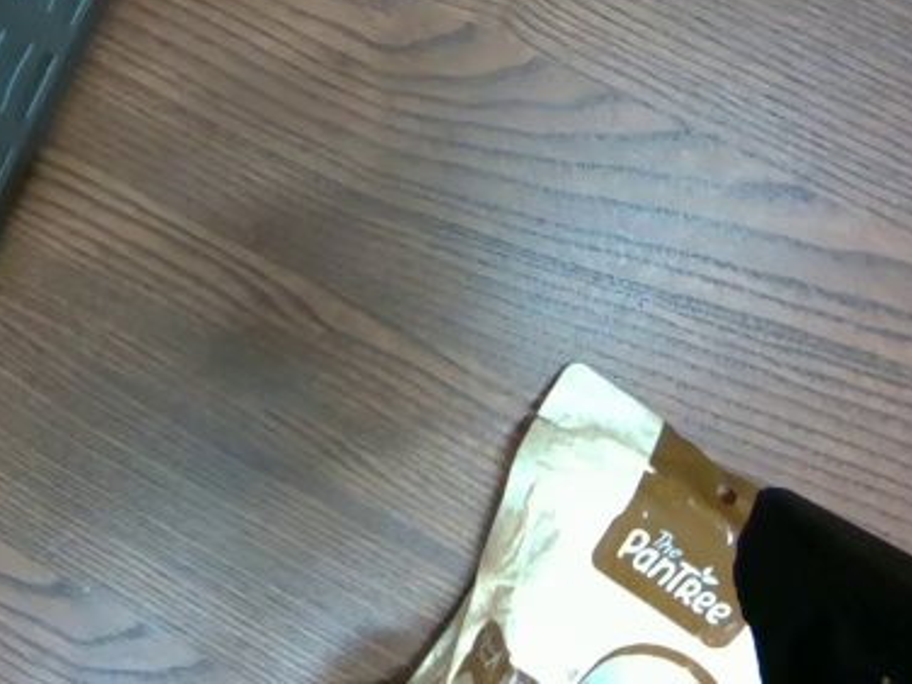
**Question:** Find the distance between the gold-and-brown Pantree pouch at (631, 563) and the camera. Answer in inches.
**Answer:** 11.6

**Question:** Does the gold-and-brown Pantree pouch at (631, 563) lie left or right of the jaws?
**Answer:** right

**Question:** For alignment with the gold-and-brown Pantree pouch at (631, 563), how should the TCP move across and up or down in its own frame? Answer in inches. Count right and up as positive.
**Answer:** 4.3, -6.5

